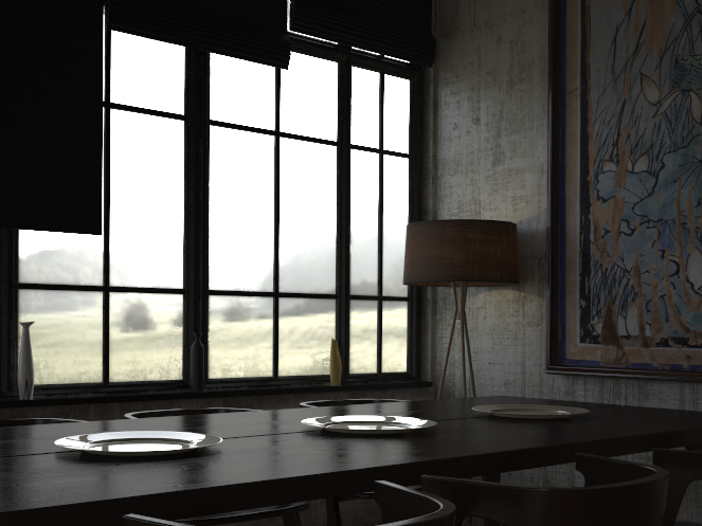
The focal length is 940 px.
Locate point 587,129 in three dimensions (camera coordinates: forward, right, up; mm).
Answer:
(5882, 1450, 815)

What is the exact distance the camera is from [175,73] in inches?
222

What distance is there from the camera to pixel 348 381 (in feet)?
20.9

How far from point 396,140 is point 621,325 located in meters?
2.16

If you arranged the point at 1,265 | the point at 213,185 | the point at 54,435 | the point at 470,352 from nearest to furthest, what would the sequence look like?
the point at 54,435 < the point at 1,265 < the point at 213,185 < the point at 470,352

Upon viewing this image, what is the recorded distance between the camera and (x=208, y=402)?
218 inches

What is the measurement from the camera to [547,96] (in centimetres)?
604

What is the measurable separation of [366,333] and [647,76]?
8.02 feet

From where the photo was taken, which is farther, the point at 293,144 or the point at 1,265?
the point at 293,144

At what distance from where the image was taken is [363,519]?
20.7 ft

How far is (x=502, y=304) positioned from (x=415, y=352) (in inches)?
31.2

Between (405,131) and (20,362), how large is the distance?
3.29 m

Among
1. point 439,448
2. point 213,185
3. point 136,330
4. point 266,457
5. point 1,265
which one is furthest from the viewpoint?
point 213,185

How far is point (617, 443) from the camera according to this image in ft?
11.1

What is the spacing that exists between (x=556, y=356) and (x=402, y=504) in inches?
152

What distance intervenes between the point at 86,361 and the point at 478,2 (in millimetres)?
3667

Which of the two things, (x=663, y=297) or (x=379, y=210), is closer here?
(x=663, y=297)

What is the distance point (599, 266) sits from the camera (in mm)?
5750

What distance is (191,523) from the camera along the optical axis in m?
3.72

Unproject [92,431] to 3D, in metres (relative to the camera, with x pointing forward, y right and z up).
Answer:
(3.41, -0.96, -0.62)

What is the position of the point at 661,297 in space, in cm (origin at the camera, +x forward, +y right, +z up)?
(543, 178, -20)

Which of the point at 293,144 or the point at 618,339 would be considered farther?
the point at 293,144

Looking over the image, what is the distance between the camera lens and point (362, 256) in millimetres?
6550
